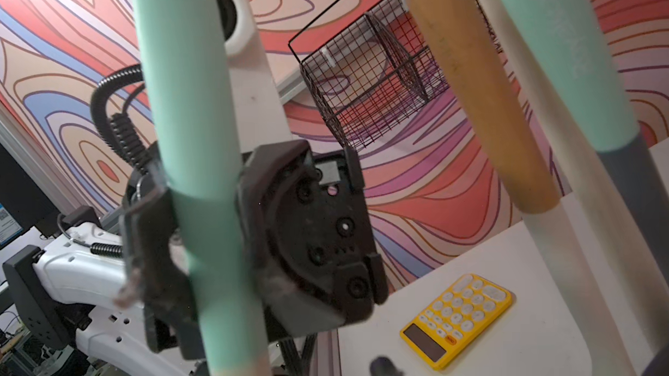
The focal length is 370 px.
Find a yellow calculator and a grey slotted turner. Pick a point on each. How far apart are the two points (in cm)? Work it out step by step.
Yellow calculator: at (455, 320), depth ~ 49.1 cm
Grey slotted turner: at (552, 30), depth ~ 12.0 cm
Offset in the image plane ~ 26.7 cm
Depth offset = 49.1 - 12.0 = 37.1 cm
Straight-line distance = sqrt(offset in the image plane**2 + depth offset**2) = sqrt(26.7**2 + 37.1**2) = 45.7 cm
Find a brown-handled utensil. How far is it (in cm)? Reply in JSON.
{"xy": [466, 69], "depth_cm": 13.7}
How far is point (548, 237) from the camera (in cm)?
15.6
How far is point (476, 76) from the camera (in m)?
0.138
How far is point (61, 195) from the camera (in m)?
0.645
